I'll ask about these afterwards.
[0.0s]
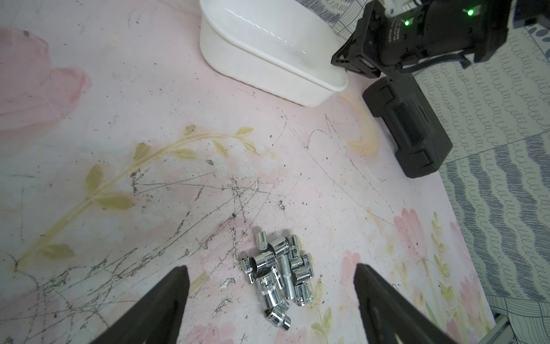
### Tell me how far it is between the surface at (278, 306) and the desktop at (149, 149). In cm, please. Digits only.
21.2

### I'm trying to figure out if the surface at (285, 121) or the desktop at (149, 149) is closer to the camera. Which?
desktop at (149, 149)

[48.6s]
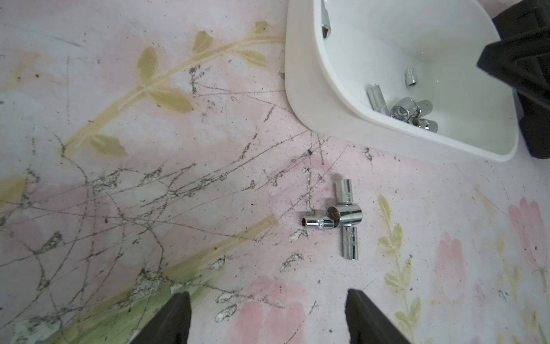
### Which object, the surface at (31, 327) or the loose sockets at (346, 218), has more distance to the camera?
loose sockets at (346, 218)

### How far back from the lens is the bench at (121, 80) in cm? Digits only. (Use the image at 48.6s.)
14.9

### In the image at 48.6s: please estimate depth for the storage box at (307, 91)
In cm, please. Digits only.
16.7

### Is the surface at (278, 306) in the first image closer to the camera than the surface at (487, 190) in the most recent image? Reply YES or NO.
YES

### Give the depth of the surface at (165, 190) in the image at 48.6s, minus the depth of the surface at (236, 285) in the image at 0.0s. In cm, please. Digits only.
-5.8

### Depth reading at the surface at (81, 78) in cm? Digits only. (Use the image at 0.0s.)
19.5

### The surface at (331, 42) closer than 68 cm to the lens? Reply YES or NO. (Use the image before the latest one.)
YES

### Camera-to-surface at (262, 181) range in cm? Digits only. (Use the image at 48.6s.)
17.9

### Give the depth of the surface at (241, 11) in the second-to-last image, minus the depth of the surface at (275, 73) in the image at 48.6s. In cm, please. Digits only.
12.1

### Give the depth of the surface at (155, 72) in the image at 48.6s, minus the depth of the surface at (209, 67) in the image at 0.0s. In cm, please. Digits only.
-11.6

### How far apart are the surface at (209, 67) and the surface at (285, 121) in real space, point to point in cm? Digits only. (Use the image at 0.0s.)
13.2

